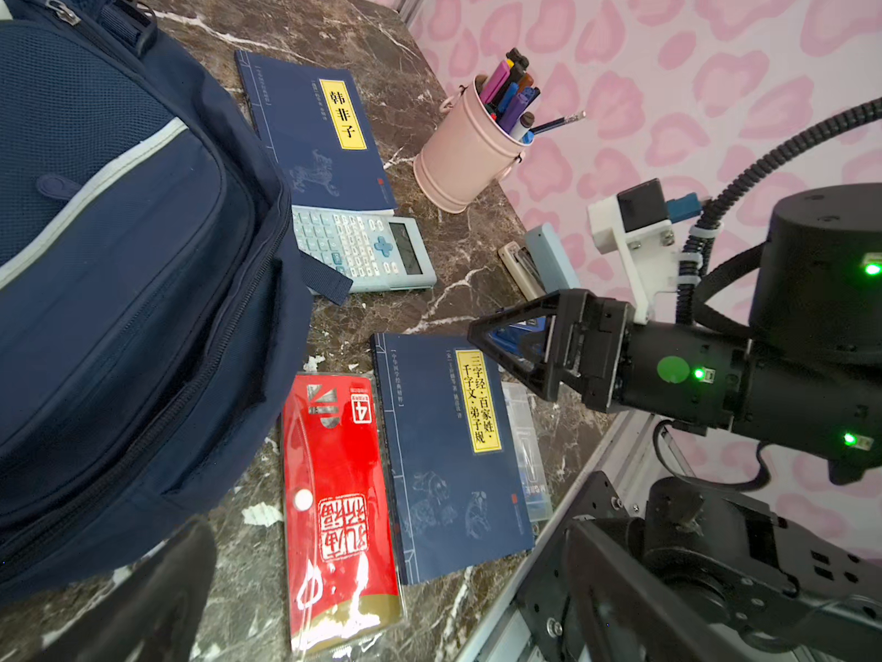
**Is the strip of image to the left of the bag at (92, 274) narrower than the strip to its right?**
yes

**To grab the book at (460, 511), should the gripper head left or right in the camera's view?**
right

